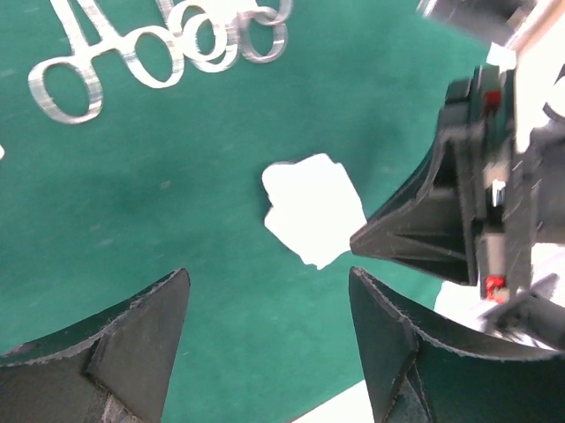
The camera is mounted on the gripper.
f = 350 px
The green cloth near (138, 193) sits 0.183 metres from the camera.
The green cloth lies to the gripper's left.
